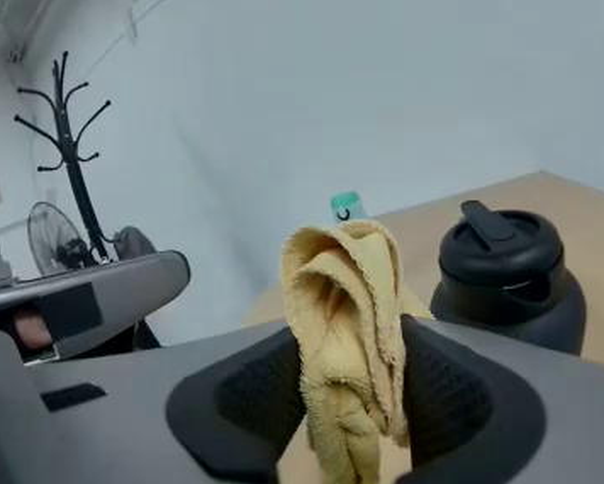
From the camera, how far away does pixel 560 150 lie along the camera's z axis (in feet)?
2.199

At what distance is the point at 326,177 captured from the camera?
1.065 m

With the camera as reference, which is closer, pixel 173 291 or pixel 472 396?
pixel 472 396

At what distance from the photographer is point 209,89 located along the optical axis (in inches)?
43.63

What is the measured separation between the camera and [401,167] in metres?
0.937

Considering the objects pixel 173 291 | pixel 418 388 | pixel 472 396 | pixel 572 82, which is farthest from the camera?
pixel 572 82

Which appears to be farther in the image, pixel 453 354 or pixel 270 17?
pixel 270 17

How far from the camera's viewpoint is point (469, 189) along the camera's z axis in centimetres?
87.3

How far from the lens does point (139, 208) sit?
62.22 inches

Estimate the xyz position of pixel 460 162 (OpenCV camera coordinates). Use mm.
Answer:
(610, -294, 845)

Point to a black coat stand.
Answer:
(63, 153)

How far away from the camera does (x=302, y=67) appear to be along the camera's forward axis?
91.9 centimetres

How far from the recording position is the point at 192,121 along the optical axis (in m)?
1.206

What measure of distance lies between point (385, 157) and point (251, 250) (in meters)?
0.808

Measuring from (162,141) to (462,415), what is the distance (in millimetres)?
1623

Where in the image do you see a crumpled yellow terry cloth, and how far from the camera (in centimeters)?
(345, 340), 8.8 centimeters

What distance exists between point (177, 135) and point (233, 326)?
45.64 inches

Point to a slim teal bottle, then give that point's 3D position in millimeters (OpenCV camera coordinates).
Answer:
(345, 204), at (80, -69, 476)

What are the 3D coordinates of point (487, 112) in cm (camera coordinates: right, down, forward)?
(69.4, -46.9, 73.3)

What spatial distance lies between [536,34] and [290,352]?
127.2 centimetres
